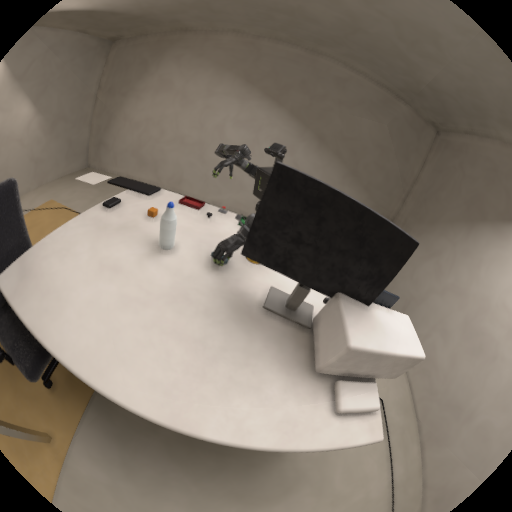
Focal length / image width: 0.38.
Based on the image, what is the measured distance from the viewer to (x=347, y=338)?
1.647ft

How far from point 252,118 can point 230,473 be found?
3.685m

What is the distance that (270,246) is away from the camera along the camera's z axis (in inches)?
26.23

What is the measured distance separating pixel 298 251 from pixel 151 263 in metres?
0.589

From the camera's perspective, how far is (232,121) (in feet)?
7.827

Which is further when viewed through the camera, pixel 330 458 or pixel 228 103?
pixel 228 103

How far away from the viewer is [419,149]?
6.680ft

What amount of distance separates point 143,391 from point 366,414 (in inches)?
29.46

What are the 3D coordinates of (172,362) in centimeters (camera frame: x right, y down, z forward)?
(-24.1, 30.7, 46.4)

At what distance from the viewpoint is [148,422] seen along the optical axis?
0.694 m

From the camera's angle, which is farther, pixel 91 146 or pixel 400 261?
pixel 91 146

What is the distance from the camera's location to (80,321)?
41.1 cm

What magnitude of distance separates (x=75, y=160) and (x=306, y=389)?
5.109 meters

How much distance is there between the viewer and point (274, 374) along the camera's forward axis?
0.540m

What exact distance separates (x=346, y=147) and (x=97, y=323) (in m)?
3.229

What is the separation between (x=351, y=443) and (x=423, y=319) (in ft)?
6.971

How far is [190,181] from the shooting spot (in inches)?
117.76

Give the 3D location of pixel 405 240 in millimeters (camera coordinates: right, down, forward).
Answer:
(488, -51, 499)

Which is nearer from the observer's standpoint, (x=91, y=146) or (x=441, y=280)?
(x=441, y=280)

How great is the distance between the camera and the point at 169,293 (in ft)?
2.143

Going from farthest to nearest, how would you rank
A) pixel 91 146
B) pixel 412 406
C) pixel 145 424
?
pixel 91 146 > pixel 412 406 > pixel 145 424

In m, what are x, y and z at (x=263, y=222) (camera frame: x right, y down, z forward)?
(0.025, -0.110, 0.631)

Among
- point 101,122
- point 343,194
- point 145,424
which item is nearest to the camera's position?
point 343,194
